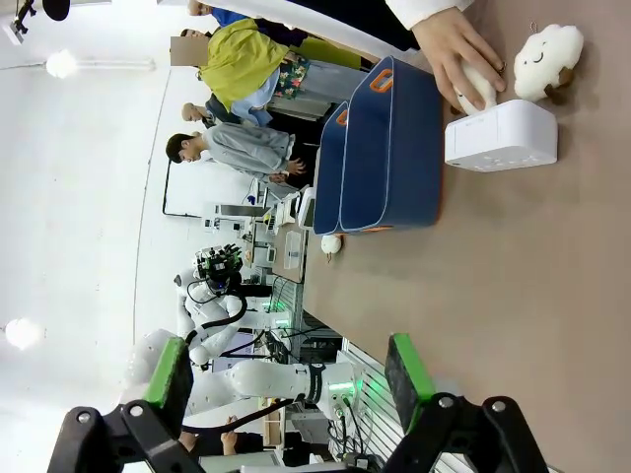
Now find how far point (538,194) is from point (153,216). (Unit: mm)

5096 mm

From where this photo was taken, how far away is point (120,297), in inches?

179.0 in

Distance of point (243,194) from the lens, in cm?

515.4 cm

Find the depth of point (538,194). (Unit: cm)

32.9 cm

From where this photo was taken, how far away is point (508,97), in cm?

37.3 cm

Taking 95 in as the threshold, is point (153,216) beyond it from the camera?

yes

